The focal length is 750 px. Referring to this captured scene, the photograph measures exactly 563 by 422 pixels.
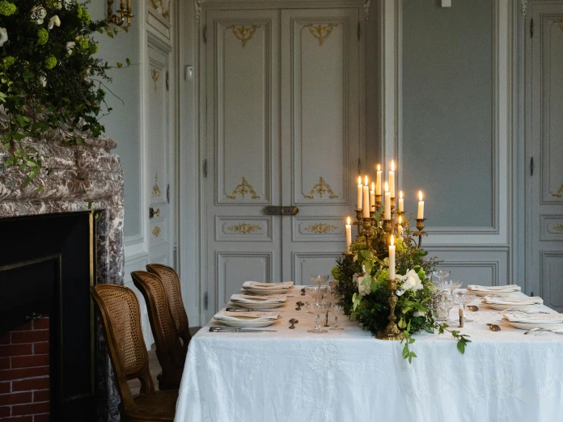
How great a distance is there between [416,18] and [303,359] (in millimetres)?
3844

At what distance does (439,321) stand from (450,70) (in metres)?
3.29

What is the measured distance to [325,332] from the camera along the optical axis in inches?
108

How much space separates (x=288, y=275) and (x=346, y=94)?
1576mm

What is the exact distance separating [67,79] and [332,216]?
139 inches

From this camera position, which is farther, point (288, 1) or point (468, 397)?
point (288, 1)

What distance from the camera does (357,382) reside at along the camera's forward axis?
2.58 m

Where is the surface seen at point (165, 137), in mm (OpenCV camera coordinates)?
(-917, -584, 5937)

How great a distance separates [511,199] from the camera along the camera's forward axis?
578 cm

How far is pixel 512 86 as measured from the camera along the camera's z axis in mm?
5755

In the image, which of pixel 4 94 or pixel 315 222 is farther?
pixel 315 222

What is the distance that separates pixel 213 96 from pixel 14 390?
351cm

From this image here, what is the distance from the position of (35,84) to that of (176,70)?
341 cm

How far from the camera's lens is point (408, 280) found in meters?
2.62

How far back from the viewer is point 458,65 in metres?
5.76

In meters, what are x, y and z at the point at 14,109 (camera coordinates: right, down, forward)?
(-0.91, -0.35, 2.57)

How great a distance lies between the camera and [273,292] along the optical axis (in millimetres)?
3791

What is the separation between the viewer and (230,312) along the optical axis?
3184 mm

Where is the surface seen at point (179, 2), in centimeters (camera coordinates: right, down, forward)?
(-83, -169, 611)

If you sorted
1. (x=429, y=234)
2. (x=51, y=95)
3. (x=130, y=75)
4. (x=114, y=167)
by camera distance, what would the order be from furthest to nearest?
(x=429, y=234), (x=130, y=75), (x=114, y=167), (x=51, y=95)

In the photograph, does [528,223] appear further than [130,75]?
Yes

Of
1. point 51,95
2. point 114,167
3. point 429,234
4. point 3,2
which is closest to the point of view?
point 3,2

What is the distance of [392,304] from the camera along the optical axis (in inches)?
102
